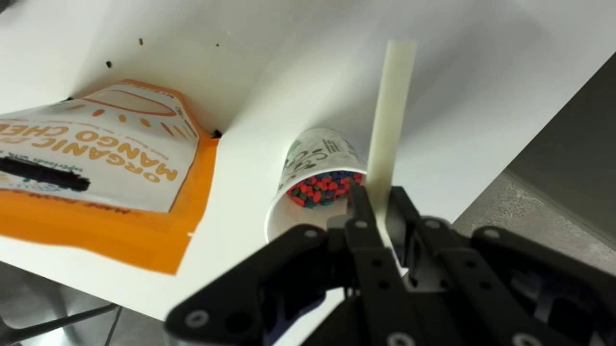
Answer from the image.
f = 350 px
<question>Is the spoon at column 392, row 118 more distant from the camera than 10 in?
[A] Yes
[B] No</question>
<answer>B</answer>
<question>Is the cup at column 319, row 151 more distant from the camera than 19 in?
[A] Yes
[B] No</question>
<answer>B</answer>
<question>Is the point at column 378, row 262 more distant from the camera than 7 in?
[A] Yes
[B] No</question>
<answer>B</answer>
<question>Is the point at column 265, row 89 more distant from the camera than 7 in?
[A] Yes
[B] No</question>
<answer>A</answer>
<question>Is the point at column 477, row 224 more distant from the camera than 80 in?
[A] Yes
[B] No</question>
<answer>B</answer>
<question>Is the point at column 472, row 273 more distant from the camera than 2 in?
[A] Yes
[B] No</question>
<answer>A</answer>
